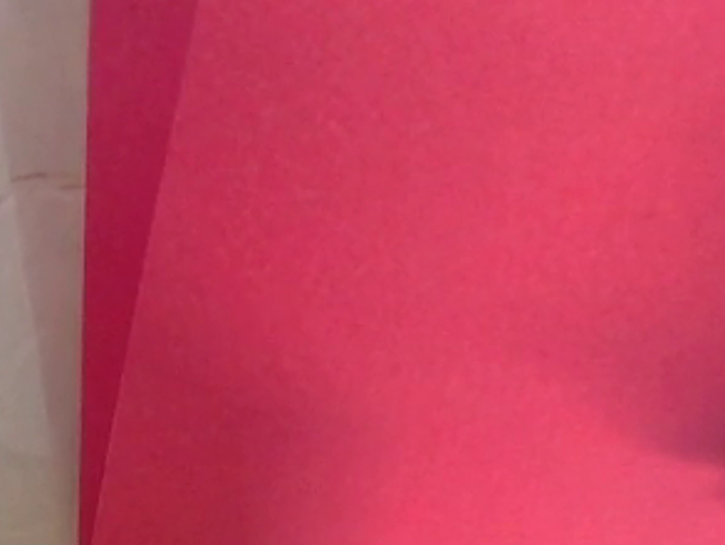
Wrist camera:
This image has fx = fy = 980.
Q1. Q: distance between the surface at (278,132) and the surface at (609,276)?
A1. 4.7 cm

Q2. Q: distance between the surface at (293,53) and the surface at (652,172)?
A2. 5.0 cm

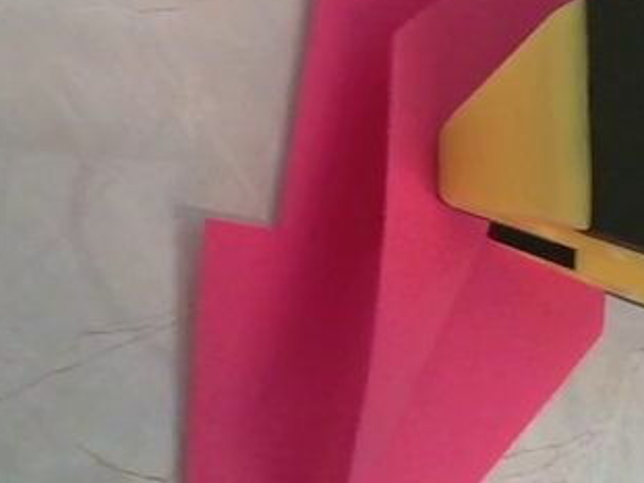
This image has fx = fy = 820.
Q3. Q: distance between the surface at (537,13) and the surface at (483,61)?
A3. 2.6 cm

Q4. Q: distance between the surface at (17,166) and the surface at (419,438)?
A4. 9.0 cm

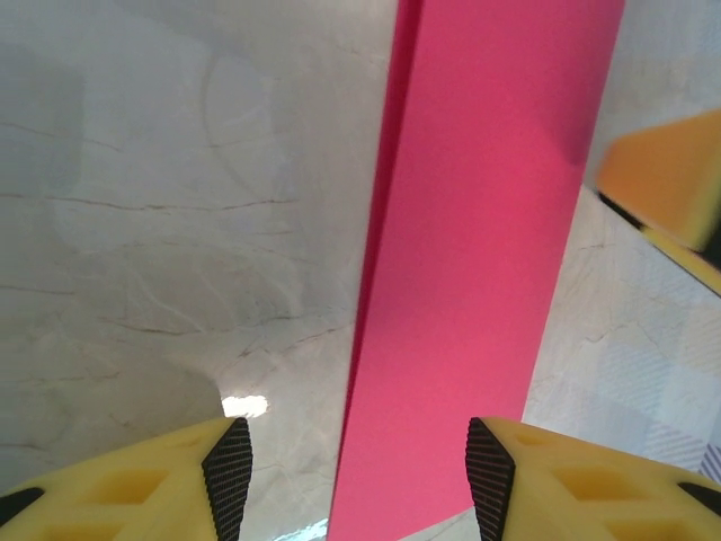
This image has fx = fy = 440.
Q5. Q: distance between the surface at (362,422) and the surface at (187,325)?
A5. 6.0 cm

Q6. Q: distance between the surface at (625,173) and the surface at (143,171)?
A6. 12.2 cm

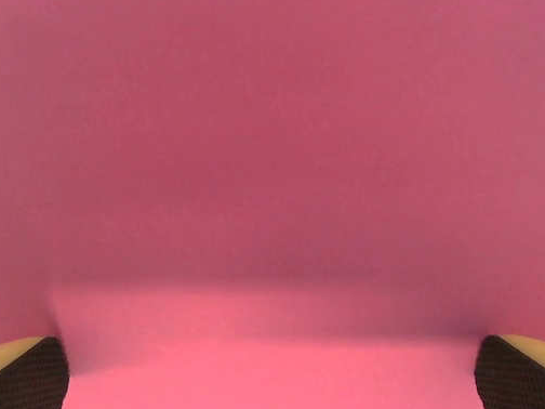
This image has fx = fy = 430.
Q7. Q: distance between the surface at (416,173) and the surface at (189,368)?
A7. 6.4 cm

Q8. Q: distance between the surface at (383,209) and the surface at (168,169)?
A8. 4.2 cm

